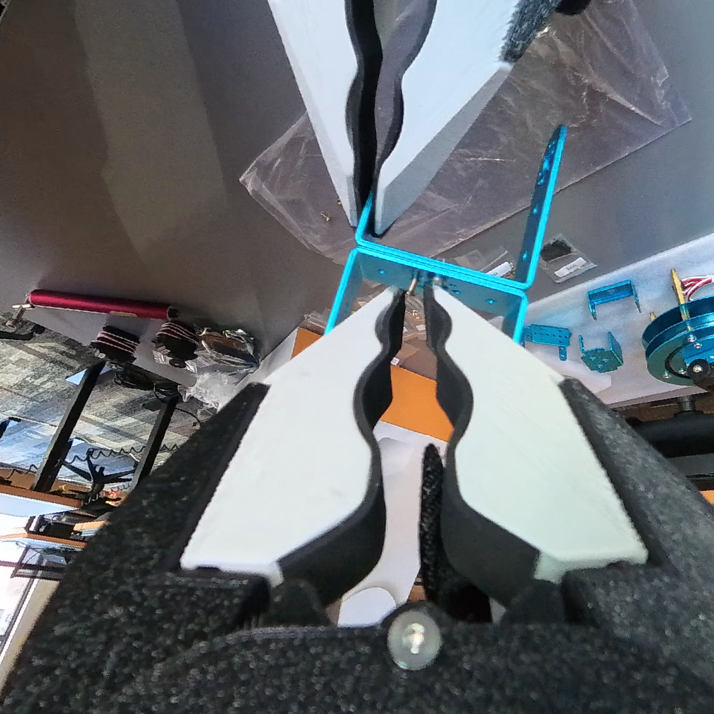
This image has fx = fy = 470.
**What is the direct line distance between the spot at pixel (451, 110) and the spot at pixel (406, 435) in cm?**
58.8

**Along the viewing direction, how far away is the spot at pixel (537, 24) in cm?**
9.6

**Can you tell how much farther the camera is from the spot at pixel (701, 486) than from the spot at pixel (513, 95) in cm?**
84.9

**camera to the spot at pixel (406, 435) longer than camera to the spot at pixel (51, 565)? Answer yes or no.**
no

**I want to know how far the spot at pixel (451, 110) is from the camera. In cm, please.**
11.4

